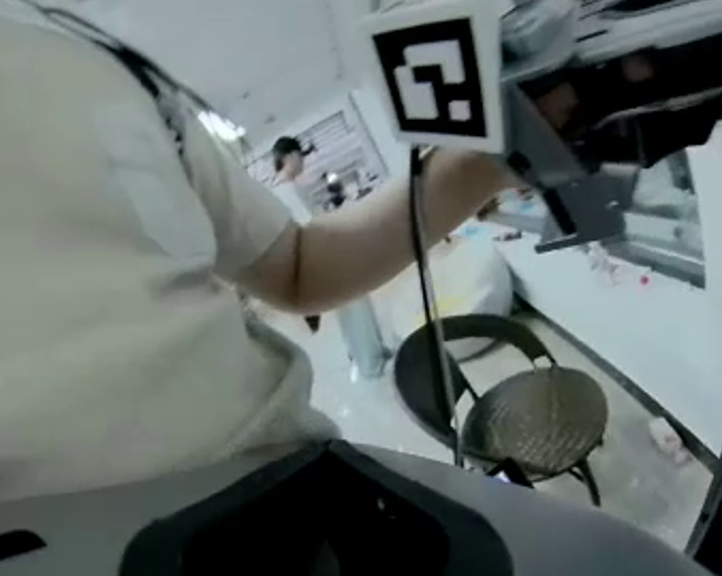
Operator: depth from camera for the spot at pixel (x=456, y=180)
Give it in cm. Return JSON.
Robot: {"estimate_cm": 21.1}
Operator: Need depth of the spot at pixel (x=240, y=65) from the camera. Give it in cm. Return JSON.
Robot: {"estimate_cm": 251.7}
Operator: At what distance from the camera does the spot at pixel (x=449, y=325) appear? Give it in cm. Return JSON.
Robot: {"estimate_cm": 100.4}
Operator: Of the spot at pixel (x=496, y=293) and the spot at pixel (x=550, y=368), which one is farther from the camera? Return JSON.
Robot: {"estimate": "spot at pixel (x=496, y=293)"}
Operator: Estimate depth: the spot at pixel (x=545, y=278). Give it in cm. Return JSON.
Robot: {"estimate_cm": 145.7}
